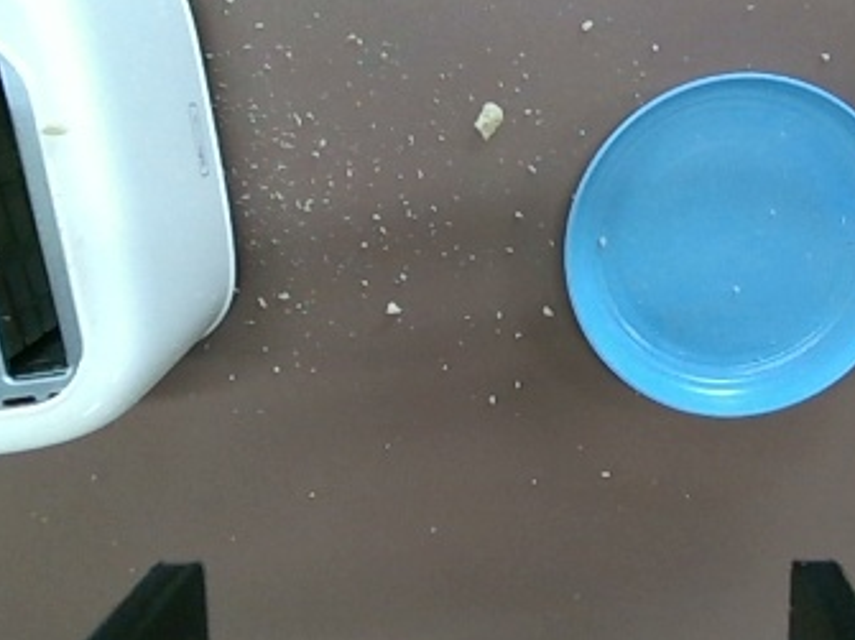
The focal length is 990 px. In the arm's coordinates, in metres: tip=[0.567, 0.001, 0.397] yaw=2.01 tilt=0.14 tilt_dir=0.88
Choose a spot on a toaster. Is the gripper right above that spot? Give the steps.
Toaster: pixel (26, 39)
Where the gripper would land: (502, 165)
Offset right in the image ≈ -0.178 m
Offset up in the image ≈ 0.082 m
Image right, in the arm's axes = (cos(yaw), sin(yaw)) = (cos(2.01), sin(2.01)) = (-0.425, 0.905)
Image up, in the arm's axes = (-sin(yaw), cos(yaw)) = (-0.905, -0.425)
Move = offset right × image right + offset up × image up = -0.178 × (-0.425, 0.905) + 0.082 × (-0.905, -0.425) = (0.001, -0.196) m
New position = tip + move = (0.567, 0.001) + (0.001, -0.196) = (0.568, -0.195) m
Length of the move = √(0.001² + (-0.196)²) = 0.196 m
Lined up (within 0.02 m)? 0.196 ≥ 0.02, so no
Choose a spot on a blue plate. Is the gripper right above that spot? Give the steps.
Blue plate: pixel (741, 223)
Where the gripper would land: (502, 165)
Offset right in the image ≈ 0.136 m
Offset up in the image ≈ -0.036 m
Image right, in the arm's axes = (cos(yaw), sin(yaw)) = (cos(2.01), sin(2.01)) = (-0.425, 0.905)
Image up, in the arm's axes = (-sin(yaw), cos(yaw)) = (-0.905, -0.425)
Move = offset right × image right + offset up × image up = 0.136 × (-0.425, 0.905) + (-0.036) × (-0.905, -0.425) = (-0.025, 0.138) m
New position = tip + move = (0.567, 0.001) + (-0.025, 0.138) = (0.542, 0.139) m
Length of the move = √((-0.025)² + 0.138²) = 0.140 m
Lined up (within 0.02 m)? 0.140 ≥ 0.02, so no
